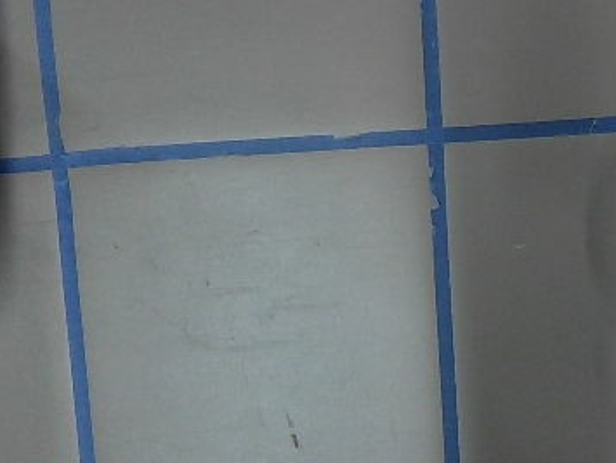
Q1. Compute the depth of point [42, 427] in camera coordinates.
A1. around 55.9 cm

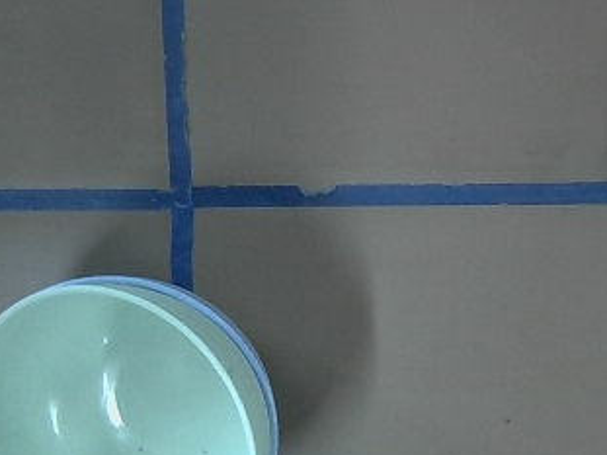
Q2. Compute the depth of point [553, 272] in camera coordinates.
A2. around 41.3 cm

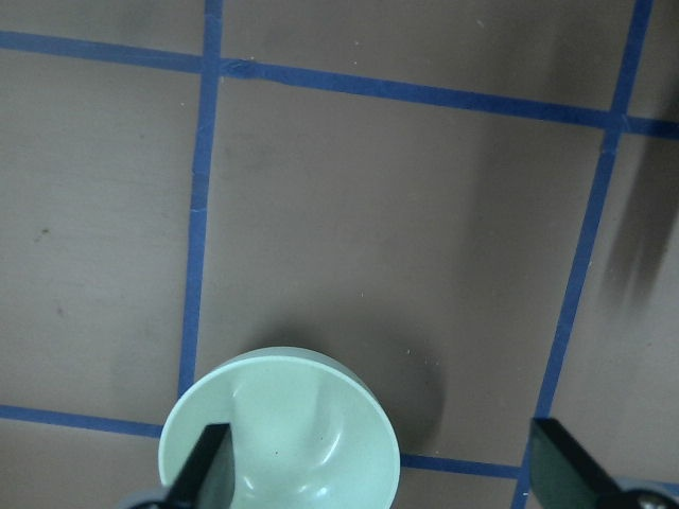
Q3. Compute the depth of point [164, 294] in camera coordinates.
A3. around 31.3 cm

